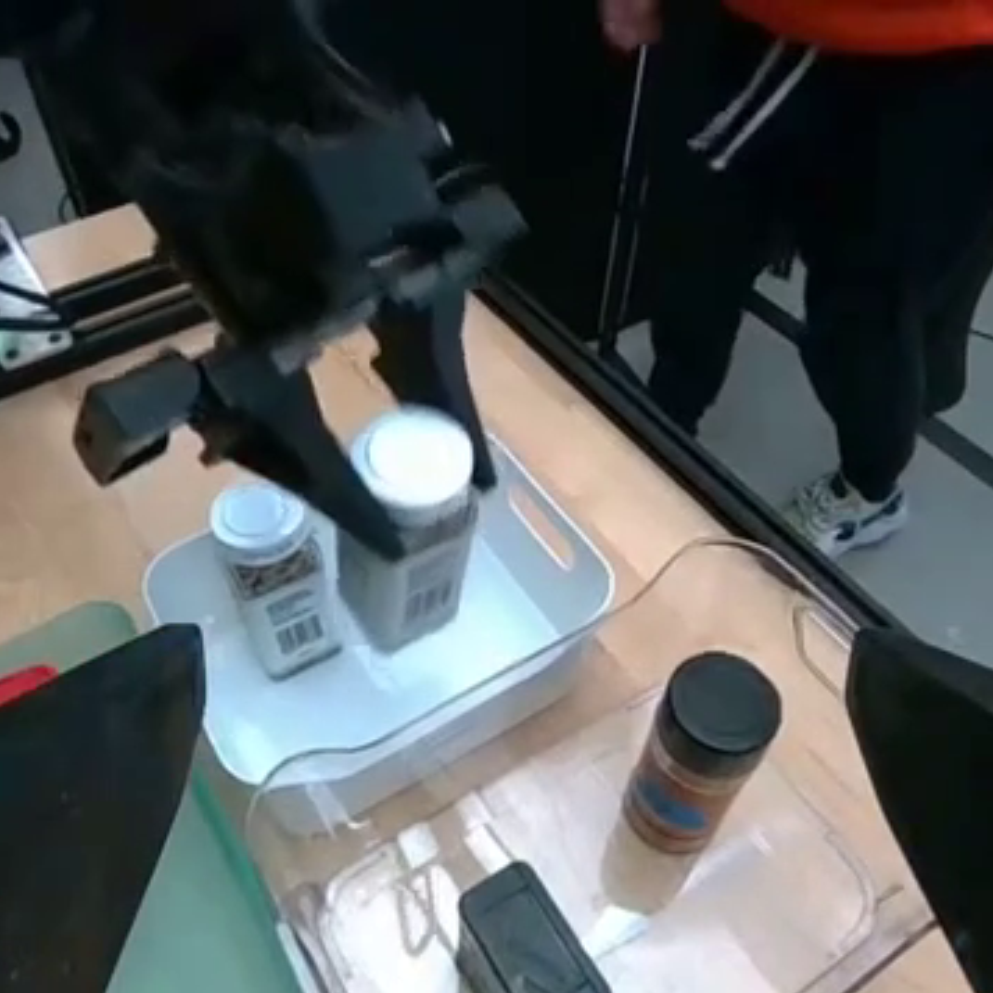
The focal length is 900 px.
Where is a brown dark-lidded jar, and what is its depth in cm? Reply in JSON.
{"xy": [719, 719], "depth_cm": 34.7}
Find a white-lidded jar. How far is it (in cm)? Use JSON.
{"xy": [410, 449], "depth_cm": 32.5}
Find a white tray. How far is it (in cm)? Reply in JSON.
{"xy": [360, 699], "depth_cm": 47.0}
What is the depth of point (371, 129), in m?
0.268
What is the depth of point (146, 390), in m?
0.269
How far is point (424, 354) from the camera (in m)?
0.338
